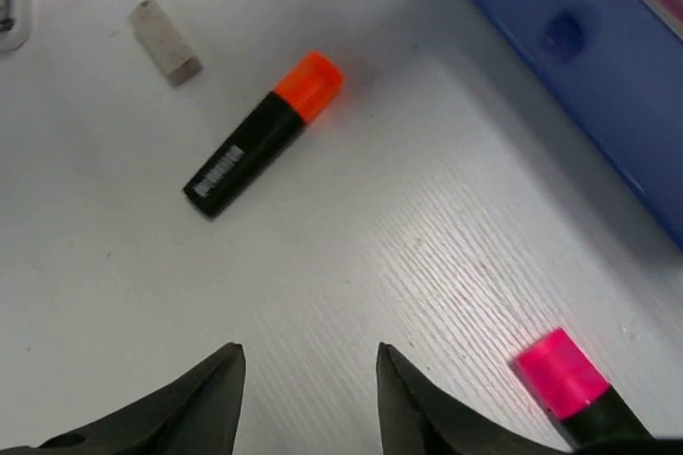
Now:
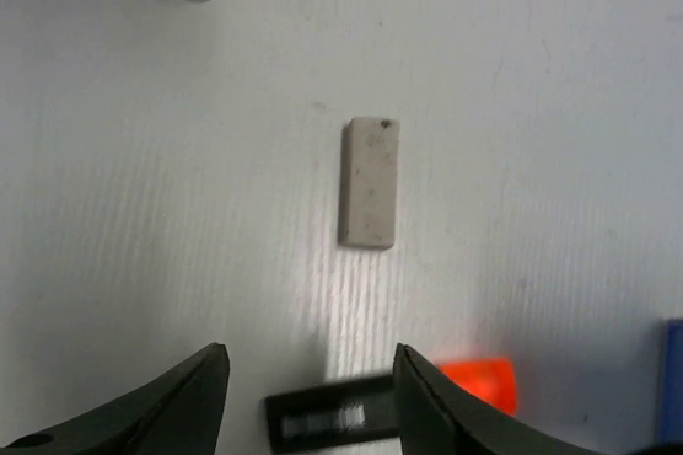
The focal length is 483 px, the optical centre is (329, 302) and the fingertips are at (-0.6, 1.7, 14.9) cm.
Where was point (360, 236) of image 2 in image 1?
[171, 67]
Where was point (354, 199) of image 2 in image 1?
[154, 52]
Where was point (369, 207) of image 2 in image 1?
[166, 49]
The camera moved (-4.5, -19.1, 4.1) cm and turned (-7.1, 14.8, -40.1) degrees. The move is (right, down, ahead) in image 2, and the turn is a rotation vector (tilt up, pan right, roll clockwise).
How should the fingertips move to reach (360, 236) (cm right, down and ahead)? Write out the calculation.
Match in image 1: (171, 67)
Lens distortion: small
Without the rotation = (171, 67) rotated by (7.1, -14.8, 40.1) degrees = (263, -132)
Parallax in y = -132 - 236 = -368 px
Pixels from centre = -132 - 302 = -434 px
Depth = (focal length * move down - pixels from centre * move ahead) / parallax = (483 * (-19.1) - (-434) * 4.1) / (-368) = (-9225.3 - (-1779.4)) / (-368) = -7445.9 / (-368) = 20.2 cm
Right of the camera = (x - centre x) * depth / focal length = (360 - 329) * 20.2 / 483 = 1.3 cm
Down from the camera = (y - centre y) * depth / focal length = (236 - 302) * 20.2 / 483 = -2.8 cm
Offset = (right, down, depth) - fingertips = (1.3, -2.8, 20.2) - (-0.6, 1.7, 14.9) = (1.9, -4.5, 5.3) cm
If I closed now, would that point be between the fingertips? no
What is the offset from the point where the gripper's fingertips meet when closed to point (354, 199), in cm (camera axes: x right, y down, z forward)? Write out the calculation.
Match in image 1: (154, 52)
Lens distortion: small
Without the rotation = (154, 52) rotated by (7.1, -14.8, 40.1) degrees = (259, -163)
Parallax in y = -163 - 199 = -362 px
Pixels from centre = -163 - 302 = -465 px
Depth = (focal length * move down - pixels from centre * move ahead) / parallax = (483 * (-19.1) - (-465) * 4.1) / (-362) = (-9225.3 - (-1906.5)) / (-362) = -7318.8 / (-362) = 20.2 cm
Right of the camera = (x - centre x) * depth / focal length = (354 - 329) * 20.2 / 483 = 1.0 cm
Down from the camera = (y - centre y) * depth / focal length = (199 - 302) * 20.2 / 483 = -4.3 cm
Offset = (right, down, depth) - fingertips = (1.0, -4.3, 20.2) - (-0.6, 1.7, 14.9) = (1.6, -6.0, 5.3) cm
If I closed now, would that point be between the fingertips? no
